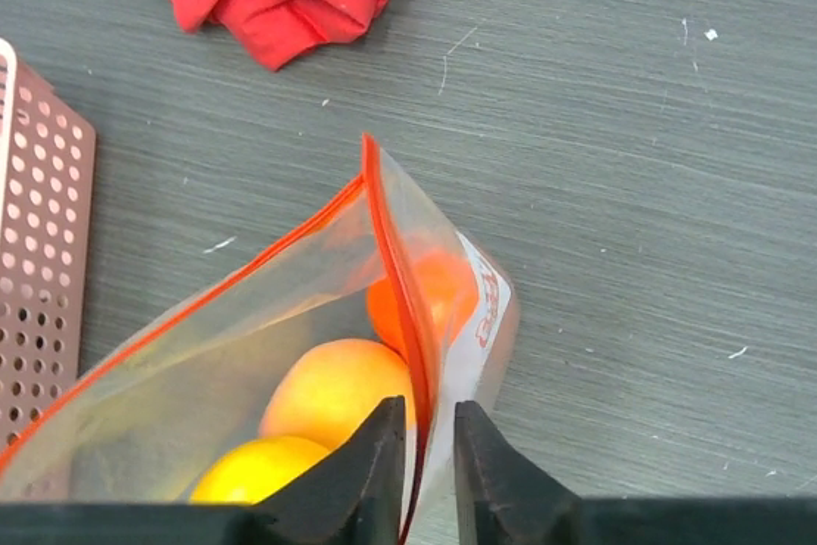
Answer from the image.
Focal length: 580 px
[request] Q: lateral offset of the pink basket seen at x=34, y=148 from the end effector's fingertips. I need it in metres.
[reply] 0.247 metres to the left, approximately.
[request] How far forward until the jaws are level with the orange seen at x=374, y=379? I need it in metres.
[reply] 0.093 metres along the approach axis.
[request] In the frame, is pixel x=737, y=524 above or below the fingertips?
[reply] Pixel x=737, y=524 appears below the fingertips in the frame.
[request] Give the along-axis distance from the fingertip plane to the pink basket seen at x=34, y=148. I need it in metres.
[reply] 0.237 metres more.
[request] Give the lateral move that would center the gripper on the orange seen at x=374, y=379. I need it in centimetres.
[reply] I'd say 3.0 centimetres to the left.
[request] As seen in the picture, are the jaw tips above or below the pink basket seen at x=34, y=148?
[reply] The jaw tips appear below the pink basket seen at x=34, y=148 in the picture.
